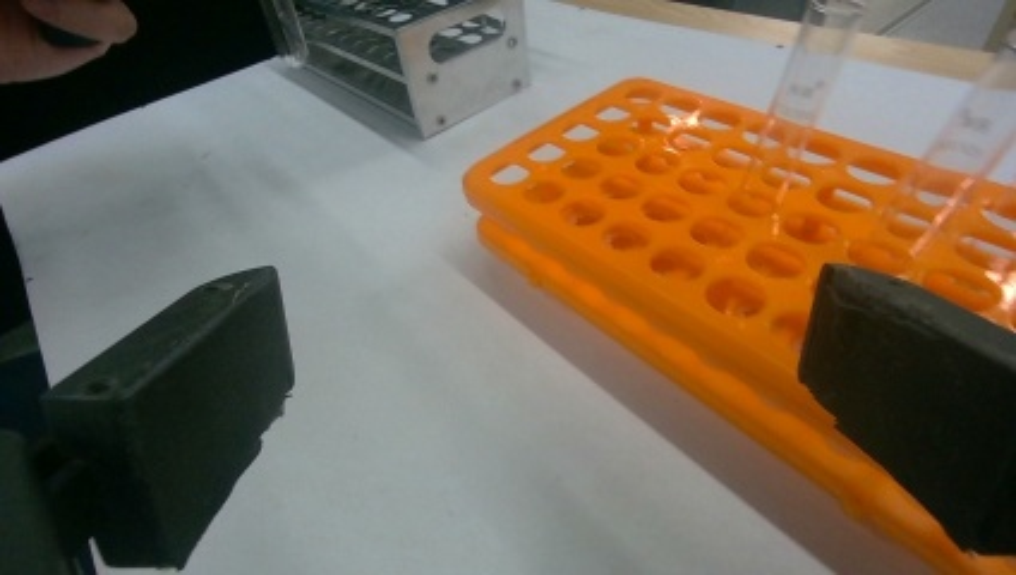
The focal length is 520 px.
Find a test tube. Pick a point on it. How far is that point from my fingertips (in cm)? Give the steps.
Where the fingertips would meet: pixel (548, 317), depth ≈ 11.2 cm
Test tube: pixel (830, 25), depth ≈ 14.6 cm
Ahead = object depth − fingertip depth = 14.6 − 11.2 = 3.4 cm
Right of the fingertips ≈ 8.2 cm
Down from the fingertips ≈ -8.1 cm
Straight-line distance = √(ahead² + right² + down²) = √(3.4² + 8.2² + (-8.1)²) = 12.0 cm
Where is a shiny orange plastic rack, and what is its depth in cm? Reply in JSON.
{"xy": [621, 219], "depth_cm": 19.8}
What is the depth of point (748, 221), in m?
0.19
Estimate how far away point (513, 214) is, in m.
0.21
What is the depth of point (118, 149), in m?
0.41
